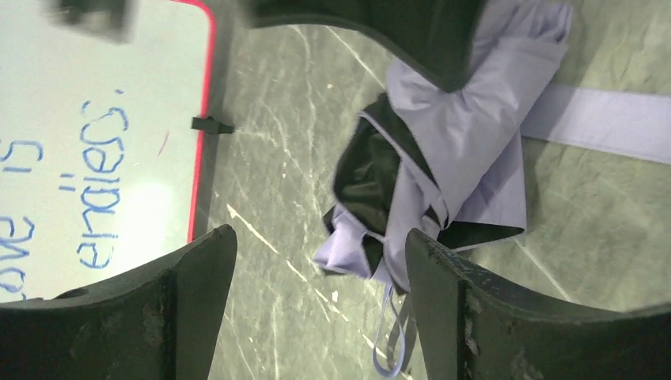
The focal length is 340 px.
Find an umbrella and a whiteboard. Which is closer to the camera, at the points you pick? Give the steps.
Umbrella: at (430, 177), depth ≈ 17.6 cm
Whiteboard: at (104, 98), depth ≈ 35.9 cm
Compare the depths: 17.6 < 35.9
Closer: umbrella
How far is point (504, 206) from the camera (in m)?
0.200
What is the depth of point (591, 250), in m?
0.175
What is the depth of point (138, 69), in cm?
36.0
